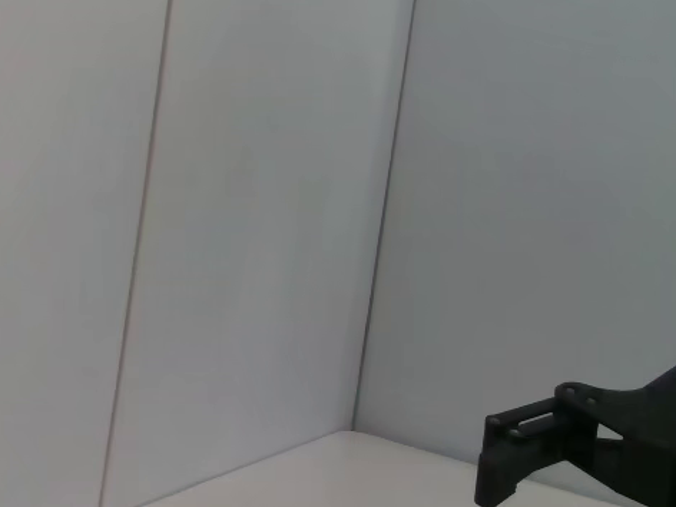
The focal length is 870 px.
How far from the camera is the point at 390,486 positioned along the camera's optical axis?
747mm

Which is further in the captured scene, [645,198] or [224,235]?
[645,198]

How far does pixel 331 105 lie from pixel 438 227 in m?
0.176

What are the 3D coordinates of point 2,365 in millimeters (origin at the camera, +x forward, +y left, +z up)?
(464, 179, -60)

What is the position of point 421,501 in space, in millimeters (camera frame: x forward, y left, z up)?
(723, -68, -203)

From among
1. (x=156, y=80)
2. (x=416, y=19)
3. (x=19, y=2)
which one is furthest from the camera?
(x=416, y=19)

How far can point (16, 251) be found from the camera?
458 mm

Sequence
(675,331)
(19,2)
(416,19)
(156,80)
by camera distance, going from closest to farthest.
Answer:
1. (19,2)
2. (156,80)
3. (675,331)
4. (416,19)

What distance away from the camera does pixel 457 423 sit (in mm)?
838

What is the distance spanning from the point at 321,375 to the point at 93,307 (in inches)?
12.86

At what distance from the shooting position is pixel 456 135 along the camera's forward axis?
34.25 inches

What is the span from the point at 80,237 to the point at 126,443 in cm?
15.1

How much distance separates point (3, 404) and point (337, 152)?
0.404m

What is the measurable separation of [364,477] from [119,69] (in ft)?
1.368

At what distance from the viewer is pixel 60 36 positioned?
46.8cm

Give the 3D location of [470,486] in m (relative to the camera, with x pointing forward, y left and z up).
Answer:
(0.787, -0.117, -0.207)

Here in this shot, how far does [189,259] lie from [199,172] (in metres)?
0.061

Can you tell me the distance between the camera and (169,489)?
24.66 inches

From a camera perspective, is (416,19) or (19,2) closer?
(19,2)

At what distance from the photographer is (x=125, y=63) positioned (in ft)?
1.694

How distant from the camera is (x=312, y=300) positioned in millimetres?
771

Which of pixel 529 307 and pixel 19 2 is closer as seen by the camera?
pixel 19 2

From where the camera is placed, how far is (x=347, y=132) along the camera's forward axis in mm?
805
